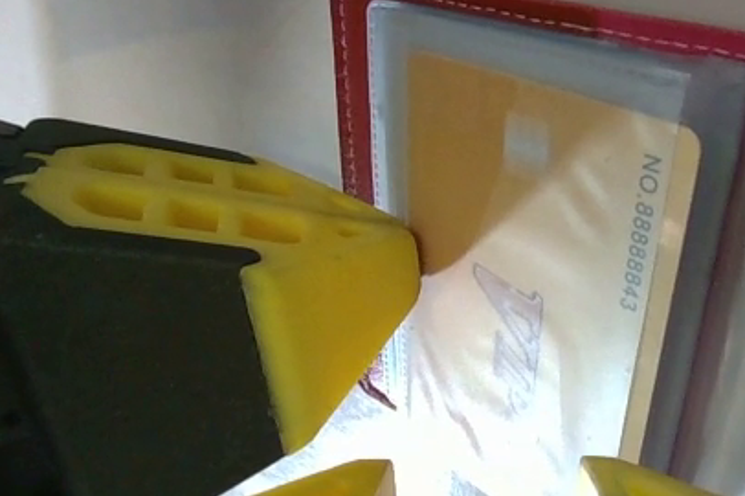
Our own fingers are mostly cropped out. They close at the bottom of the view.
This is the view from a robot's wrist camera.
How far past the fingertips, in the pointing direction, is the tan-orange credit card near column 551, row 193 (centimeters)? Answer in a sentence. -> Counting only the direction the gripper points, the tan-orange credit card near column 551, row 193 is ahead of the jaw tips by 3.5 centimeters.
